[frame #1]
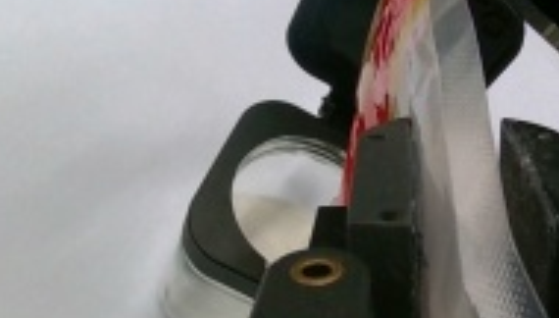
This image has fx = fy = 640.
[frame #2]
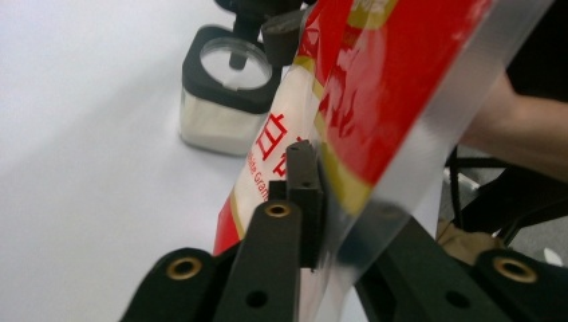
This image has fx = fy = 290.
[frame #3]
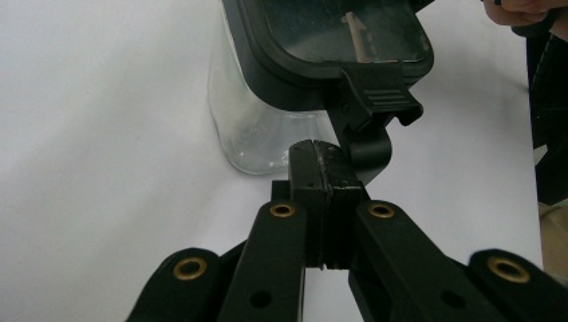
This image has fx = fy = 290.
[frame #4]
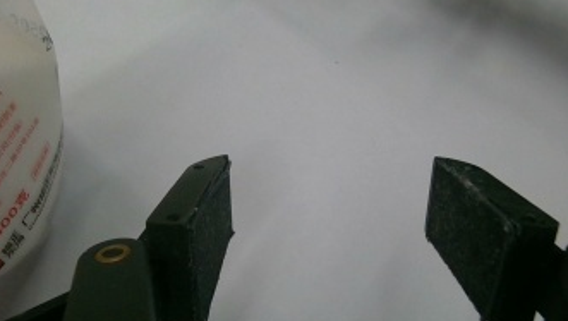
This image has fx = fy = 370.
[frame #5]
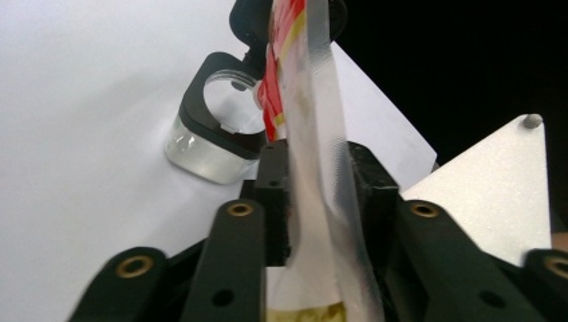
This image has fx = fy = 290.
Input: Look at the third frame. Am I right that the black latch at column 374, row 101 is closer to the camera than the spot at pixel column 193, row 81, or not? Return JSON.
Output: {"answer": true}
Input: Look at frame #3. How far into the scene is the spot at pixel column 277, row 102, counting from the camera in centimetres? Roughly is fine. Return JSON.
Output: {"answer_cm": 10}
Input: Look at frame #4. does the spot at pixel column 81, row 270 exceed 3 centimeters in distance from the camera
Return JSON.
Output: {"answer": true}
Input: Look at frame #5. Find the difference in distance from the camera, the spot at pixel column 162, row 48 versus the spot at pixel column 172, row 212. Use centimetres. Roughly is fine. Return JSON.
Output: {"answer_cm": 5}
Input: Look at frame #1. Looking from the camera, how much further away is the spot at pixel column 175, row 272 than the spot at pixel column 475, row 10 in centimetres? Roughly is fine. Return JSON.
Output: {"answer_cm": 9}
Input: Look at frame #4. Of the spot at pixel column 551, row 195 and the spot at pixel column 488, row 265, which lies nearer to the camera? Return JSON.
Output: {"answer": "spot at pixel column 488, row 265"}
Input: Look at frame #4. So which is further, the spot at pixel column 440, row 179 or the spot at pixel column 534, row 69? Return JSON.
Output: {"answer": "spot at pixel column 534, row 69"}
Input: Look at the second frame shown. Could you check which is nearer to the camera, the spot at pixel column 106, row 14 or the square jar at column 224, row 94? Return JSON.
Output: {"answer": "square jar at column 224, row 94"}
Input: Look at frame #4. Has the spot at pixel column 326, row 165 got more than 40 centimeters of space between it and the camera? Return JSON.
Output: {"answer": false}
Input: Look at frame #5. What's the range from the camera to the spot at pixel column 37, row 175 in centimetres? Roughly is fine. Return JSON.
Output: {"answer_cm": 21}
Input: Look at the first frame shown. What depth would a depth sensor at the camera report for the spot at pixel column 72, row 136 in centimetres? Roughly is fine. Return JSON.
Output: {"answer_cm": 31}
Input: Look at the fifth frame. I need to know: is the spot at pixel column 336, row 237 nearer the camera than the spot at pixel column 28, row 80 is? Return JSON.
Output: {"answer": true}
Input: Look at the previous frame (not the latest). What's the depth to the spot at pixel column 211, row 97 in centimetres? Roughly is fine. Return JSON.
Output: {"answer_cm": 20}
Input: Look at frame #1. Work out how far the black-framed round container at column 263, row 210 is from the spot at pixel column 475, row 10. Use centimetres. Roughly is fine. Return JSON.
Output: {"answer_cm": 16}
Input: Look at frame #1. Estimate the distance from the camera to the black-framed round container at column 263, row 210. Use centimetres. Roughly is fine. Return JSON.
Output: {"answer_cm": 32}
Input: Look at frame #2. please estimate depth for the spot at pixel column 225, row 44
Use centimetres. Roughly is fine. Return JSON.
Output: {"answer_cm": 24}
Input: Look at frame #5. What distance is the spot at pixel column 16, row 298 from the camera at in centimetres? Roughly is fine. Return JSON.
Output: {"answer_cm": 18}
